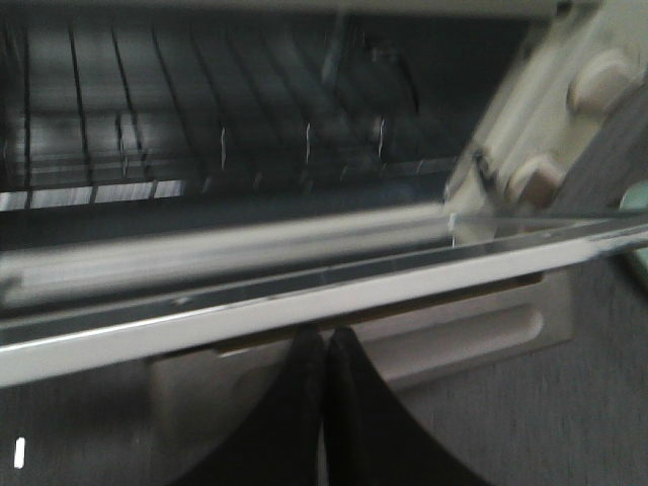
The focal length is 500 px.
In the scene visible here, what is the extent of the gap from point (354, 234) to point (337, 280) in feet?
0.485

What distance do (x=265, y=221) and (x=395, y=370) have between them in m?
0.137

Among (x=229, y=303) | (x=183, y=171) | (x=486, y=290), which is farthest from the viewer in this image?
(x=183, y=171)

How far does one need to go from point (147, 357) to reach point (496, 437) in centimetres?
20.6

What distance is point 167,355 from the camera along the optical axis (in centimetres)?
12.1

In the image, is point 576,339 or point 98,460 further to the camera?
point 576,339

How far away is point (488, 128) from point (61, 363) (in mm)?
266

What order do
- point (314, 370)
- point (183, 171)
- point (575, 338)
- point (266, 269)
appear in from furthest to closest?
point (575, 338) > point (183, 171) > point (266, 269) > point (314, 370)

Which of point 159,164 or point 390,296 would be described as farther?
point 159,164

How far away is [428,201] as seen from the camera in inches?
12.12

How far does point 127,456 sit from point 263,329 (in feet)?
0.438

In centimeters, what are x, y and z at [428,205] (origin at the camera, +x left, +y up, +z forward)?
(-6.4, 1.0, 30.6)

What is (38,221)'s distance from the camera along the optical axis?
0.236 m

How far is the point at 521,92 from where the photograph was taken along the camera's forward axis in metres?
0.271

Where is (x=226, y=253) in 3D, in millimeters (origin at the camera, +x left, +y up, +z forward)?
(50, -17, 250)

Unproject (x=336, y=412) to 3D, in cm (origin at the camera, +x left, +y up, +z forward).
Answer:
(-0.2, -3.3, 8.6)

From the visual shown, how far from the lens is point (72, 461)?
8.13 inches

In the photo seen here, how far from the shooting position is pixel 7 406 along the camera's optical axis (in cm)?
21.4

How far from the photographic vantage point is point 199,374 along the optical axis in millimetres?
125

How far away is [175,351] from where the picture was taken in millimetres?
121

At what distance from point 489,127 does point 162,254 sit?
0.203 m

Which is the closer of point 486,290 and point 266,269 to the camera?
point 486,290

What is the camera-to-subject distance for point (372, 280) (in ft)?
0.440
